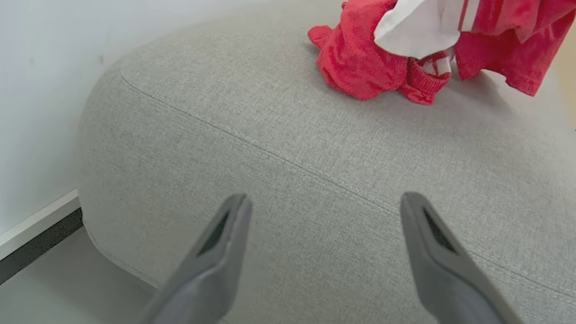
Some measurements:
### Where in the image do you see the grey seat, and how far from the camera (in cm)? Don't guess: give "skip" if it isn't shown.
[286, 114], 32.4cm

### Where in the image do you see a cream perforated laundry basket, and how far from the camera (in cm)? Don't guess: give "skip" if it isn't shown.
skip

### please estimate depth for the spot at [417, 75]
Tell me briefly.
The estimated depth of the spot at [417, 75] from the camera is 34.9cm.

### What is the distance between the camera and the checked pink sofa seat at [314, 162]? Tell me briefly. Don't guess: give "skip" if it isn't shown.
skip

